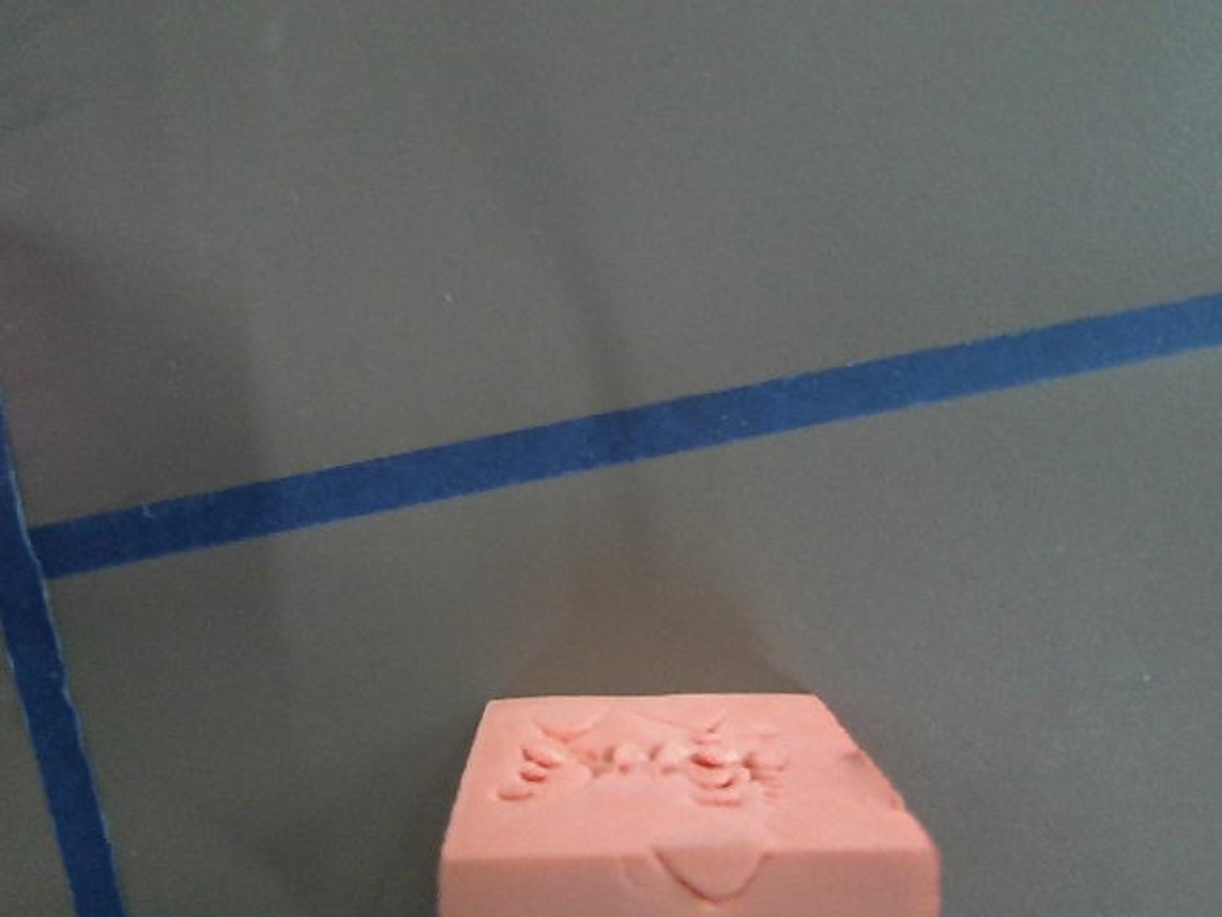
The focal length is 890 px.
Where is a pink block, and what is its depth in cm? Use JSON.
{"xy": [680, 803], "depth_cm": 12.0}
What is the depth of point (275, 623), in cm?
16.2
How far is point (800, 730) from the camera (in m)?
0.15
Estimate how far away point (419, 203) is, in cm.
15.8
